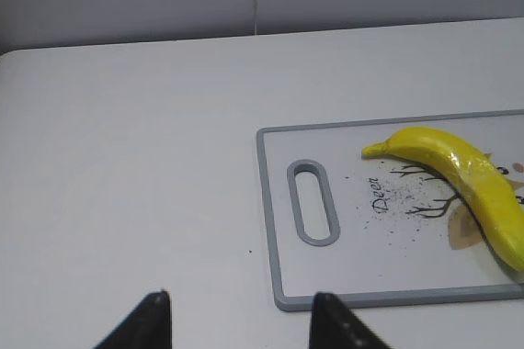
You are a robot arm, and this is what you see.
Measured at the fingertips, my distance to the banana at 488,193 is 35.9 cm.
